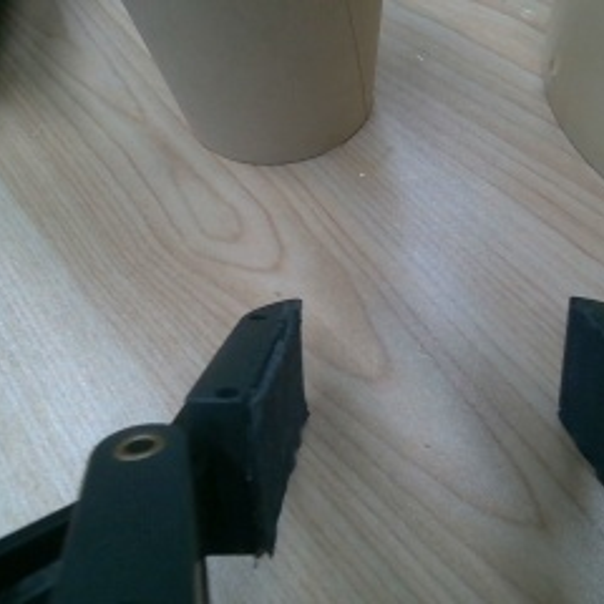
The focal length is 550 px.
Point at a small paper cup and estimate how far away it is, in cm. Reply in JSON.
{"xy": [257, 69], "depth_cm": 11.7}
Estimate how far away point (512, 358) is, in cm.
11.4
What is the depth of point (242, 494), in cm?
6.4
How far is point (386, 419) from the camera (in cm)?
10.7
